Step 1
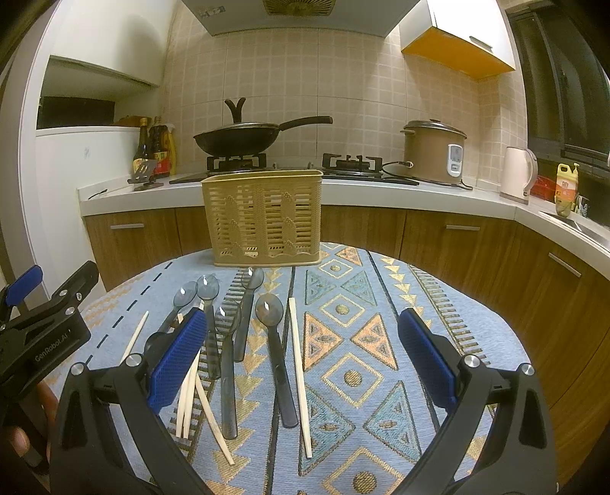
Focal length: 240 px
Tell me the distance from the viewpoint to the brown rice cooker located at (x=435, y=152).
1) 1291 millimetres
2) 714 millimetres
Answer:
2) 714 millimetres
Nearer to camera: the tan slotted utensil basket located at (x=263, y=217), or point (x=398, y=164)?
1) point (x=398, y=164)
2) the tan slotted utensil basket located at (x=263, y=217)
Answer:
2) the tan slotted utensil basket located at (x=263, y=217)
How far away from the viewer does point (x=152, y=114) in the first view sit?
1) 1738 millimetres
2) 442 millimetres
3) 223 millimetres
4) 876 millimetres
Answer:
4) 876 millimetres
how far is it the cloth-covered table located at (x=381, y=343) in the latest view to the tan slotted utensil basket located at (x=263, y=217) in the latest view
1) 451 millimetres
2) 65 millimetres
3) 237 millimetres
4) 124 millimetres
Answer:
3) 237 millimetres
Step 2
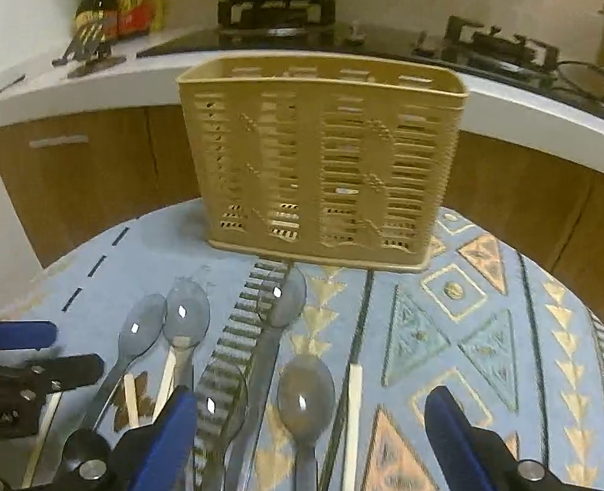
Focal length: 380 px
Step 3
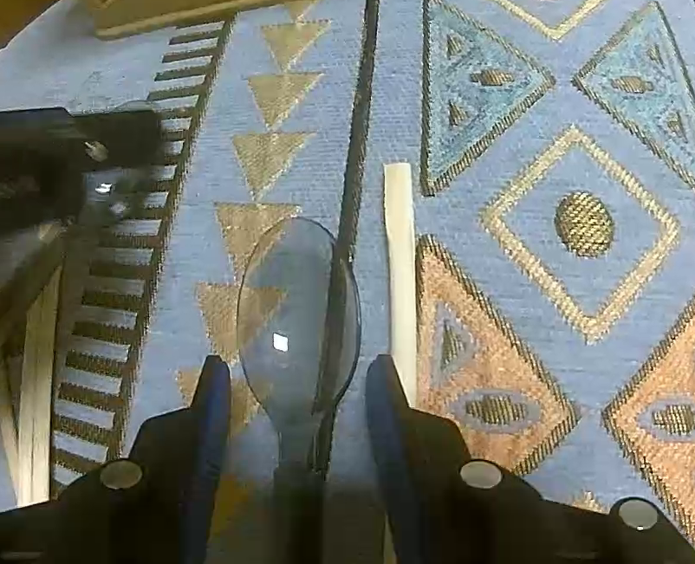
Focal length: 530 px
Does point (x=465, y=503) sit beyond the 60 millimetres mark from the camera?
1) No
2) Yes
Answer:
2) Yes
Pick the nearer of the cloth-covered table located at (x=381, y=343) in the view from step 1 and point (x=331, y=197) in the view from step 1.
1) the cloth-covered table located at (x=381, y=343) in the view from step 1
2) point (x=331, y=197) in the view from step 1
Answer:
1) the cloth-covered table located at (x=381, y=343) in the view from step 1
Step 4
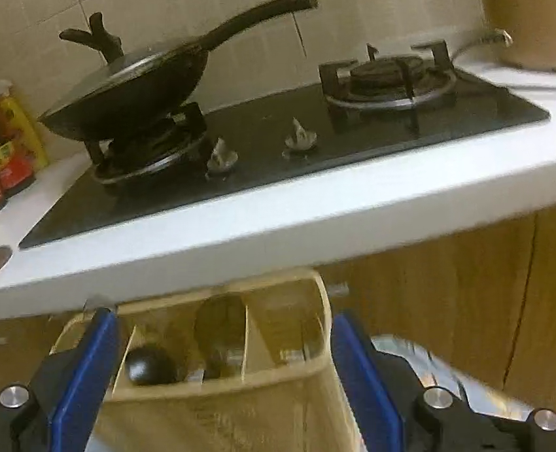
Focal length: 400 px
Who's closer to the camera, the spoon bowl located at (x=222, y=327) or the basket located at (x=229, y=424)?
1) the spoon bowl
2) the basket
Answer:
2) the basket
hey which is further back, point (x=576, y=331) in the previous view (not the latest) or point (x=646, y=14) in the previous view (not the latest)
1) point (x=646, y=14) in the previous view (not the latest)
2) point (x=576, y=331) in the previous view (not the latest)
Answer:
1) point (x=646, y=14) in the previous view (not the latest)
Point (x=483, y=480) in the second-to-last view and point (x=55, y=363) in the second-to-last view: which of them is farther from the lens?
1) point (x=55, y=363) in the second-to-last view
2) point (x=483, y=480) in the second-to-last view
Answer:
1) point (x=55, y=363) in the second-to-last view
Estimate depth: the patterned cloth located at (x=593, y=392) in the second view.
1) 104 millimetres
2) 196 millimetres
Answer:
2) 196 millimetres
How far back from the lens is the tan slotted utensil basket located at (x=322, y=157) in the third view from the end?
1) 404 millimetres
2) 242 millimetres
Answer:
2) 242 millimetres
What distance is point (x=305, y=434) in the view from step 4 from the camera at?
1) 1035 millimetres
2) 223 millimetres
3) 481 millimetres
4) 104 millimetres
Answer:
2) 223 millimetres
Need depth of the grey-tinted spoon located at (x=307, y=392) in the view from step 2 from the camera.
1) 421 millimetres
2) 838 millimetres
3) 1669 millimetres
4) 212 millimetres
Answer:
4) 212 millimetres
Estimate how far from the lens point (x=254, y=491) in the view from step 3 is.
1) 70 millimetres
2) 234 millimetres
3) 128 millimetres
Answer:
3) 128 millimetres
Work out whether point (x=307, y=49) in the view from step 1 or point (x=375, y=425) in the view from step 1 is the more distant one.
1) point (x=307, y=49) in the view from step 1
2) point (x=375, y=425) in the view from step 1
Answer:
1) point (x=307, y=49) in the view from step 1
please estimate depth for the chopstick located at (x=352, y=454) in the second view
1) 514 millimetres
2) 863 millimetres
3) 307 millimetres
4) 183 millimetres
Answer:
4) 183 millimetres
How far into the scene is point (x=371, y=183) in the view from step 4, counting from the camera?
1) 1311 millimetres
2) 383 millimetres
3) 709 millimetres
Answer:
2) 383 millimetres
